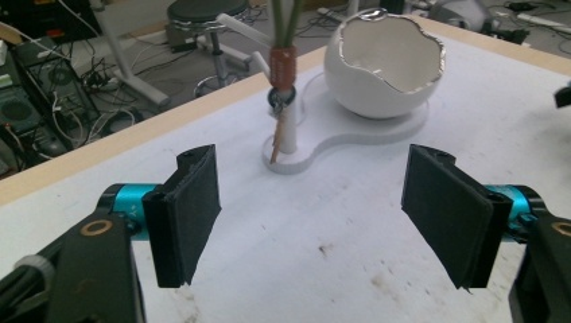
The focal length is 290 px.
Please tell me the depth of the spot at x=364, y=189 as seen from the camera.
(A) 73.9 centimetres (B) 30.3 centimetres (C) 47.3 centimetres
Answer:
B
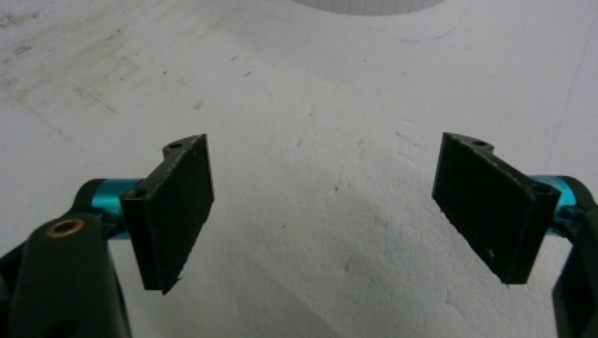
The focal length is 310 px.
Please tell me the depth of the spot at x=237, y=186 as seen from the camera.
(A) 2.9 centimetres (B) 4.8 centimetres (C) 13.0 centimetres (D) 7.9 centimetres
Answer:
C
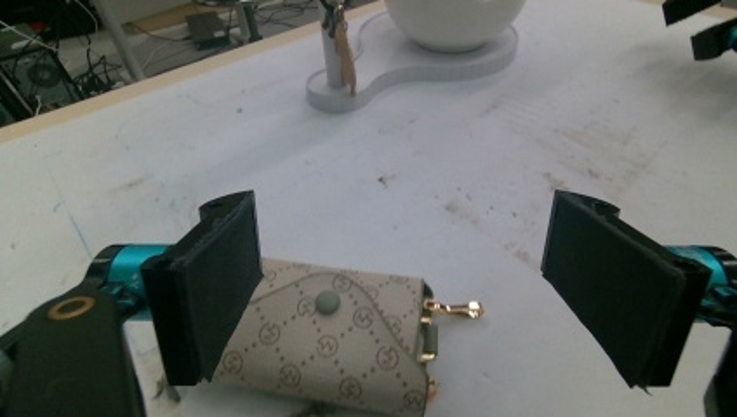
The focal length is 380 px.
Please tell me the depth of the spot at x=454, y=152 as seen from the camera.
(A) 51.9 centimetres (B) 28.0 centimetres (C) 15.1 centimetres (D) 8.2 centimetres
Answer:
B
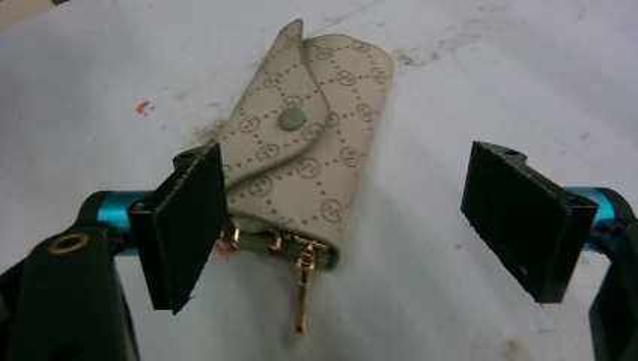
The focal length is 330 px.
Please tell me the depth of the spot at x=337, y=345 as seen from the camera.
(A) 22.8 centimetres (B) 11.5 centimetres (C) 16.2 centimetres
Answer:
B
